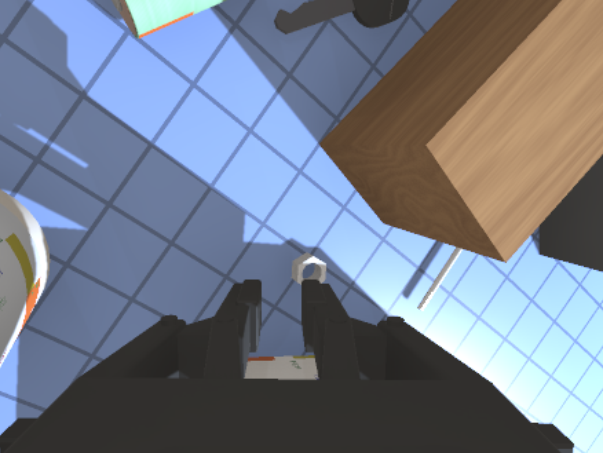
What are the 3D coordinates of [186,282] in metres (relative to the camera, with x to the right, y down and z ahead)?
(-0.046, 0.023, 0.158)

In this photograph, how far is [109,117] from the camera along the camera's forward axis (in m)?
0.136

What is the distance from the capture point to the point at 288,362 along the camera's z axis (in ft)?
0.574

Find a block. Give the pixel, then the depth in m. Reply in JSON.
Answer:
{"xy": [532, 75], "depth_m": 0.119}

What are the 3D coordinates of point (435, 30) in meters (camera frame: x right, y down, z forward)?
(0.053, -0.078, 0.171)

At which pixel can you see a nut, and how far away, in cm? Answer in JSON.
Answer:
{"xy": [302, 262], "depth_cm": 16.9}

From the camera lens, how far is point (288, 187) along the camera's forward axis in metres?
0.167

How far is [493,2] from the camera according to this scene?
151 millimetres

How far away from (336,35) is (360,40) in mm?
11

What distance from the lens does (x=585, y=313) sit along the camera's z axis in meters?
0.258

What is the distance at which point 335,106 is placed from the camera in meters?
0.168

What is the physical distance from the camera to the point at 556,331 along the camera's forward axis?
0.823 feet

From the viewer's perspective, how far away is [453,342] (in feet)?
0.722
